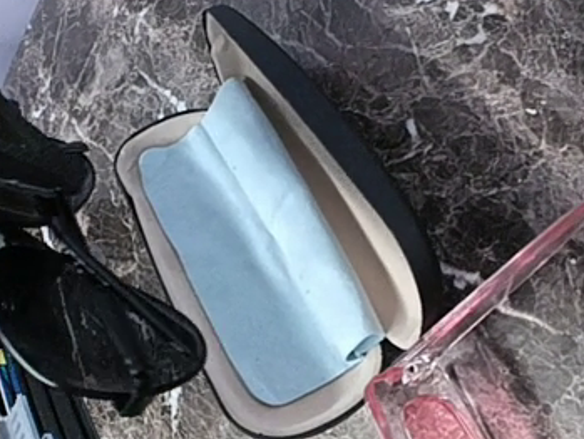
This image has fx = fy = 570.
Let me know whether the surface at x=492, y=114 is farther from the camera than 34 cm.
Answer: No
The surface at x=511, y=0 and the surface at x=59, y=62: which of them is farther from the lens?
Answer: The surface at x=59, y=62
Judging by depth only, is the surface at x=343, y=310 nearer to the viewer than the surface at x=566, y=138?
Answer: No
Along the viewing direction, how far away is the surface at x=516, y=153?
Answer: 17.6 cm
